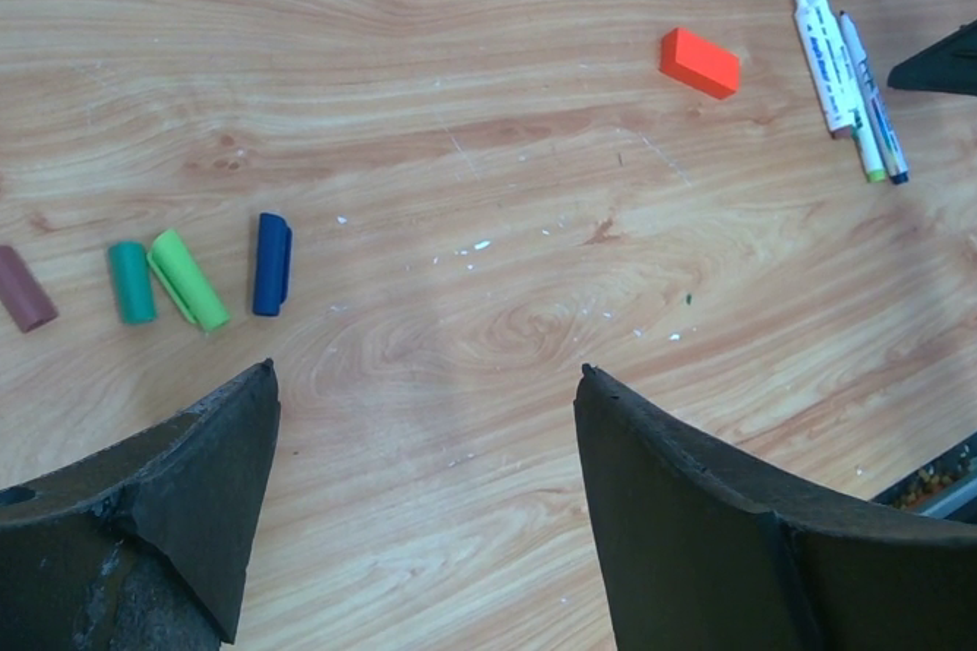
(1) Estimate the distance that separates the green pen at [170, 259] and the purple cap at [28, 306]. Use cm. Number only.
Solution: 5.0
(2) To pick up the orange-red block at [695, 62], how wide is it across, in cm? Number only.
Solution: 2.9
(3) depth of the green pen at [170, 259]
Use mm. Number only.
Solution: 241
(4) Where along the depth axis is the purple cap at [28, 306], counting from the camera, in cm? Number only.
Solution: 22.1
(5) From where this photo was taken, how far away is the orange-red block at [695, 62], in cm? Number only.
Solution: 37.2
